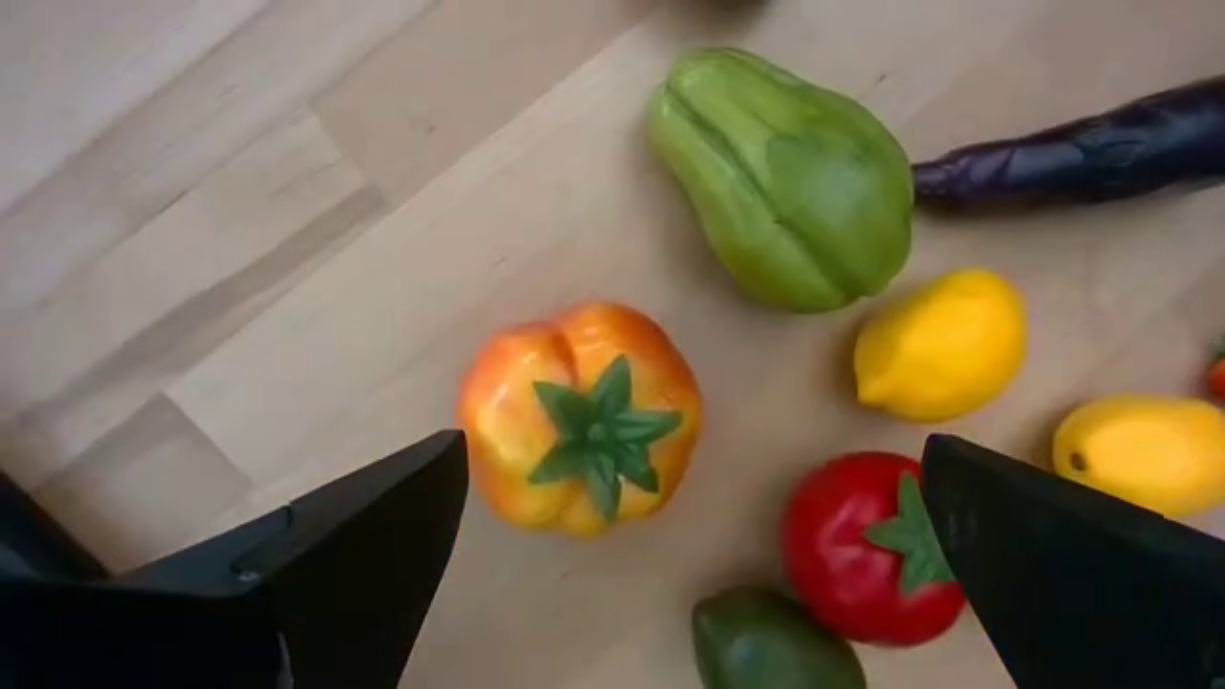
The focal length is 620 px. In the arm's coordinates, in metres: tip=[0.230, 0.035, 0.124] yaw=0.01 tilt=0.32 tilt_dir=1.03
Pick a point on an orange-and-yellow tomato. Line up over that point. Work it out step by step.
Orange-and-yellow tomato: pixel (577, 414)
Going straight down, the gripper lands at: (612, 398)
Error right in the picture ≈ -0.010 m
Error up in the picture ≈ -0.005 m
Picture right, in the arm's axes = (cos(yaw), sin(yaw)) = (cos(0.01), sin(0.01)) = (1.000, 0.010)
Picture up, in the arm's axes = (-sin(yaw), cos(yaw)) = (-0.010, 1.000)
Move = error right × picture right + error up × picture up = -0.010 × (1.000, 0.010) + (-0.005) × (-0.010, 1.000) = (-0.010, -0.005) m
Target = tip + move = (0.230, 0.035) + (-0.010, -0.005) = (0.220, 0.030) m
Distance to move = √((-0.010)² + (-0.005)²) = 0.011 m
Lined up before moving (within 0.02 m)? 0.011 < 0.02, so yes
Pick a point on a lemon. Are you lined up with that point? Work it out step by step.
Lemon: pixel (938, 341)
Going straight down, the gripper lands at: (612, 398)
Error right in the picture ≈ 0.120 m
Error up in the picture ≈ 0.014 m
Picture right, in the arm's axes = (cos(yaw), sin(yaw)) = (cos(0.01), sin(0.01)) = (1.000, 0.010)
Picture up, in the arm's axes = (-sin(yaw), cos(yaw)) = (-0.010, 1.000)
Move = error right × picture right + error up × picture up = 0.120 × (1.000, 0.010) + 0.014 × (-0.010, 1.000) = (0.120, 0.015) m
Target = tip + move = (0.230, 0.035) + (0.120, 0.015) = (0.350, 0.050) m
Distance to move = √(0.120² + 0.015²) = 0.121 m
Lined up (within 0.02 m)? 0.121 ≥ 0.02, so no
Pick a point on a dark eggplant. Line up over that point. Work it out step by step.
Dark eggplant: pixel (1095, 150)
Going straight down, the gripper lands at: (612, 398)
Error right in the picture ≈ 0.180 m
Error up in the picture ≈ 0.082 m
Picture right, in the arm's axes = (cos(yaw), sin(yaw)) = (cos(0.01), sin(0.01)) = (1.000, 0.010)
Picture up, in the arm's axes = (-sin(yaw), cos(yaw)) = (-0.010, 1.000)
Move = error right × picture right + error up × picture up = 0.180 × (1.000, 0.010) + 0.082 × (-0.010, 1.000) = (0.179, 0.084) m
Target = tip + move = (0.230, 0.035) + (0.179, 0.084) = (0.409, 0.119) m
Distance to move = √(0.179² + 0.084²) = 0.198 m
Lined up before moving (within 0.02 m)? 0.198 ≥ 0.02, so no
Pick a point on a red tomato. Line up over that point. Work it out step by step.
Red tomato: pixel (871, 546)
Going straight down, the gripper lands at: (612, 398)
Error right in the picture ≈ 0.090 m
Error up in the picture ≈ -0.055 m
Picture right, in the arm's axes = (cos(yaw), sin(yaw)) = (cos(0.01), sin(0.01)) = (1.000, 0.010)
Picture up, in the arm's axes = (-sin(yaw), cos(yaw)) = (-0.010, 1.000)
Move = error right × picture right + error up × picture up = 0.090 × (1.000, 0.010) + (-0.055) × (-0.010, 1.000) = (0.091, -0.054) m
Target = tip + move = (0.230, 0.035) + (0.091, -0.054) = (0.321, -0.019) m
Distance to move = √(0.091² + (-0.054)²) = 0.106 m
Lined up before moving (within 0.02 m)? 0.106 ≥ 0.02, so no
